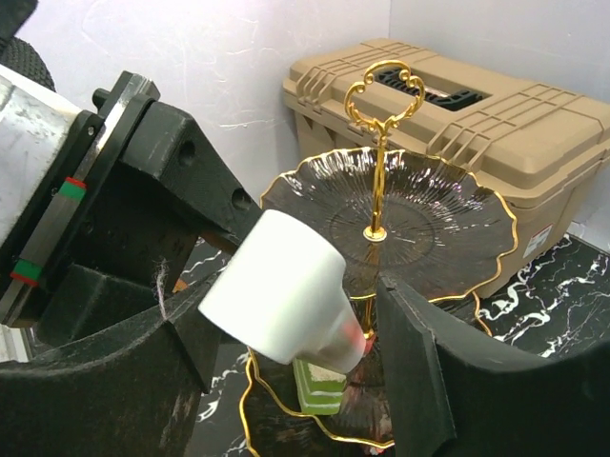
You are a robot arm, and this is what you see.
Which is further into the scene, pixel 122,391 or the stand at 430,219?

The stand at 430,219.

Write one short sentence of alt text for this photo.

A robot gripper reaches toward a tiered stand with gold trim, with a tan hard case behind it.

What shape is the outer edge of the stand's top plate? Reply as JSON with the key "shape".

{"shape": "round with a wavy edge"}

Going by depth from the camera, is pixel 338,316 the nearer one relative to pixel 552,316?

Yep.

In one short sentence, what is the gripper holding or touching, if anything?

The gripper seems to be holding a smooth white object that looks like a small cup.

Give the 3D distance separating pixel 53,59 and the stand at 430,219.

Approx. 476 mm.

